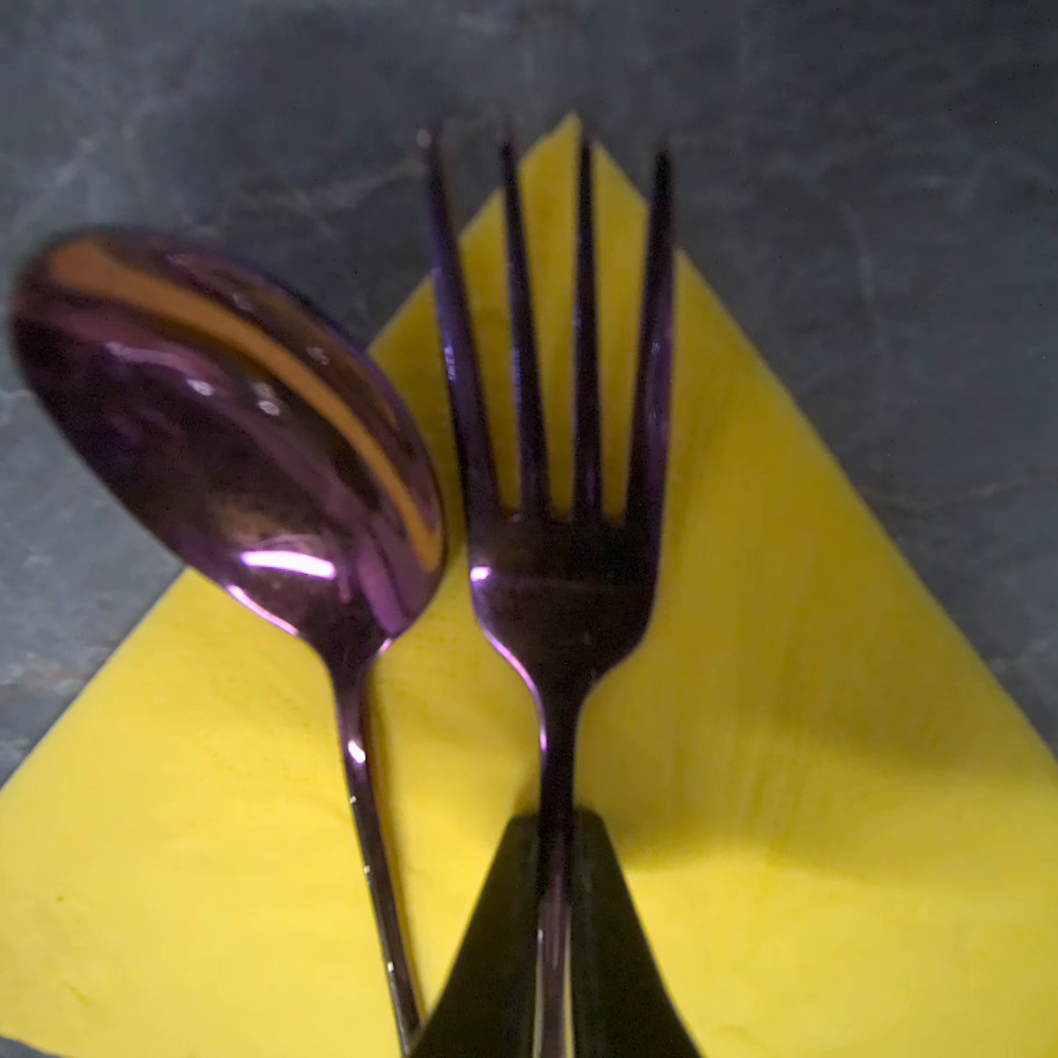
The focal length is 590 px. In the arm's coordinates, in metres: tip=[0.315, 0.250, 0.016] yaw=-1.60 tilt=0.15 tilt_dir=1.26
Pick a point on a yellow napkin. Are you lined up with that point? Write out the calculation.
Yellow napkin: at (886, 887)
Spot straight below the gripper: (547, 835)
Gap right in the picture ~ 0.052 m
Gap up in the picture ~ -0.001 m
Picture right, in the arm's axes = (cos(yaw), sin(yaw)) = (cos(-1.60), sin(-1.60)) = (-0.029, -1.000)
Picture up, in the arm's axes = (-sin(yaw), cos(yaw)) = (1.000, -0.029)
Move = gap right * picture right + gap up * picture up = 0.052 * (-0.029, -1.000) + (-0.001) * (1.000, -0.029) = (-0.003, -0.052) m
Goal = tip + move = (0.315, 0.250) + (-0.003, -0.052) = (0.312, 0.198) m
Distance to move = sqrt((-0.003)**2 + (-0.052)**2) = 0.052 m
Lined up (within 0.02 m)? 0.052 >= 0.02, so no
